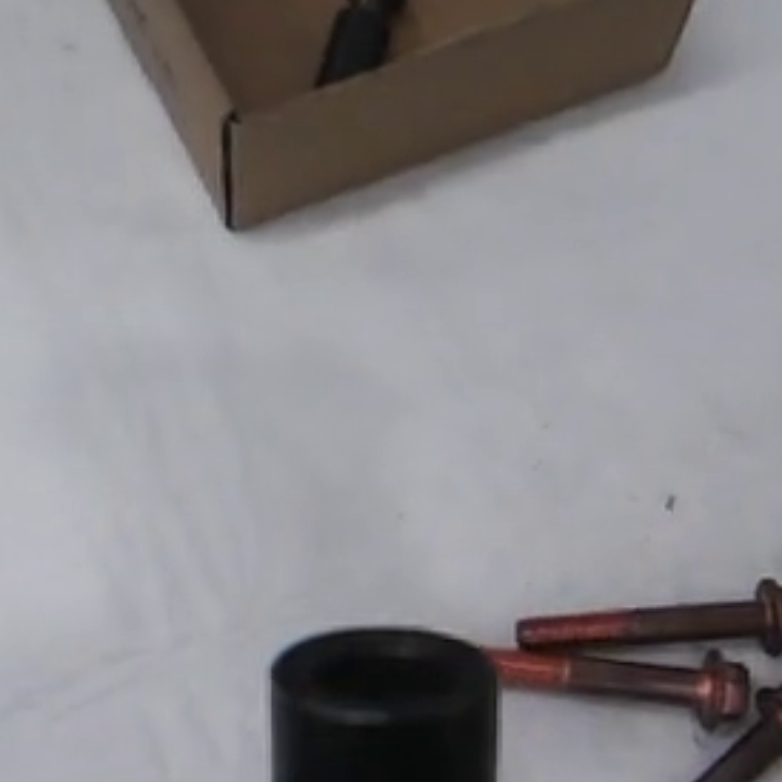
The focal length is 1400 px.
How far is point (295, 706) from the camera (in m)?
0.106
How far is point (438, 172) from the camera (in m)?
0.405
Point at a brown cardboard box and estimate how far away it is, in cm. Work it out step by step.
Location: (566, 18)
Edges: (144, 62), (663, 62)
Size in the image = 663 - 144 = 519 px
Real size: about 15.0 cm
Depth = focal length * real size / size in the image = 1400 * 15.0 / 519 = 40.5 cm
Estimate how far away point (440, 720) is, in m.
0.103
